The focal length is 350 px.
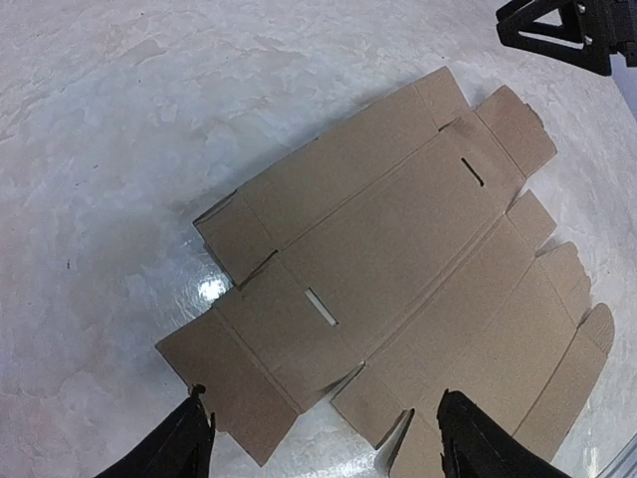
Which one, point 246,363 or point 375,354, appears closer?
point 246,363

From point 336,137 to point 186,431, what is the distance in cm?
21.3

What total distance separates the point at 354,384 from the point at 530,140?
0.27m

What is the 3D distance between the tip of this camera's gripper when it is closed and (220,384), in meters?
0.10

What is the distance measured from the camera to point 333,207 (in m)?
0.24

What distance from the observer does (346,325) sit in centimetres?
22.5

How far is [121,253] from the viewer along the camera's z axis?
0.20 m

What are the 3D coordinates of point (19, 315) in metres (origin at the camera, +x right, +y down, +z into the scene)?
(-0.205, 0.051, 0.175)

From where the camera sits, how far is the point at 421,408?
0.22 meters

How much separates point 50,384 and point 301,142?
0.818 ft

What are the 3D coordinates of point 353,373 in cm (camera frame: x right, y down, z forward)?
(2.2, 8.7, 21.7)

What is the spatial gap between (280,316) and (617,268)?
390mm

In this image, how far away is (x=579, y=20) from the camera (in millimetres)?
159

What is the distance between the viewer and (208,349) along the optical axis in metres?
0.19

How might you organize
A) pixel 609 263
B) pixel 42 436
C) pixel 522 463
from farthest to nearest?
pixel 609 263 → pixel 42 436 → pixel 522 463

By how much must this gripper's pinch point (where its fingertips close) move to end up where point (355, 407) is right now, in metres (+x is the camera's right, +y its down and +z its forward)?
(0.022, 0.057, 0.114)

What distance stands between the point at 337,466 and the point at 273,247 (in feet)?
0.50

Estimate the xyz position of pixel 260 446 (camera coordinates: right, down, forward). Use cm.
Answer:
(-3.2, 11.1, 16.5)

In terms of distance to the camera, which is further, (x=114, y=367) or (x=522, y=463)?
(x=114, y=367)

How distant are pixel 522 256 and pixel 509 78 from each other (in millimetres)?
226

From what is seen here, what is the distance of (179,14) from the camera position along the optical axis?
0.886 feet

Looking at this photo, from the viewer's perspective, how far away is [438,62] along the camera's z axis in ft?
1.06

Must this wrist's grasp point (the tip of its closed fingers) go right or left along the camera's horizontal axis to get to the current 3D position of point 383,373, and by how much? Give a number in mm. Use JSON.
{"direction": "right", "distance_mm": 41}

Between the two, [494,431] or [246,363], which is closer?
[494,431]

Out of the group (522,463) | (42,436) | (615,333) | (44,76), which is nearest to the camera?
(522,463)

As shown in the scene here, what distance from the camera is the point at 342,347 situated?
0.22m

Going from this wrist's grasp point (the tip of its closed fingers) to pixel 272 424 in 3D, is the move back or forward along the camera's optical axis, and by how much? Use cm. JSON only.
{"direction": "forward", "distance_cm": 8.7}
